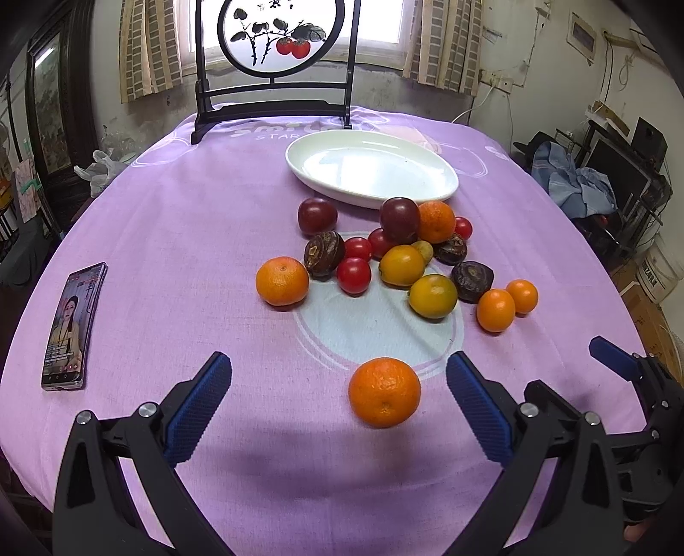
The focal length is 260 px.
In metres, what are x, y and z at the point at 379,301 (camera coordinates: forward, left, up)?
(0.226, -0.036, -0.017)

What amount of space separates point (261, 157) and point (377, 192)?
0.208 meters

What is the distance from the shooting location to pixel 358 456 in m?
0.143

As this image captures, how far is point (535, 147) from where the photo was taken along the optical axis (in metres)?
0.862

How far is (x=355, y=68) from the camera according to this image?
2.828 feet

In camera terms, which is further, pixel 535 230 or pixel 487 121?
pixel 487 121

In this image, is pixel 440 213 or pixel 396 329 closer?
pixel 396 329

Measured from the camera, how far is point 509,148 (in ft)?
3.564

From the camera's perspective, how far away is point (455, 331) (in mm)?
210

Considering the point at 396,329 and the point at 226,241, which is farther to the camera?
the point at 226,241

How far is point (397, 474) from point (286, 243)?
0.229 metres

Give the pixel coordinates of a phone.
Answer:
(72, 327)

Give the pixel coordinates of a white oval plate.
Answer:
(371, 170)

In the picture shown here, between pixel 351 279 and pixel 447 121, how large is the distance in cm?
124.4

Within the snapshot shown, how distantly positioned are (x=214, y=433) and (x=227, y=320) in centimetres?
9.3

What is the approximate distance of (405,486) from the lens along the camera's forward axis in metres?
0.128

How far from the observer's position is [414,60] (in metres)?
0.739

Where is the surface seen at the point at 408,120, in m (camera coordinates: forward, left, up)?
(0.566, -0.180, 0.412)

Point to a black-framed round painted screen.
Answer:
[273,64]

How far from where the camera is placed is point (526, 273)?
0.265 meters
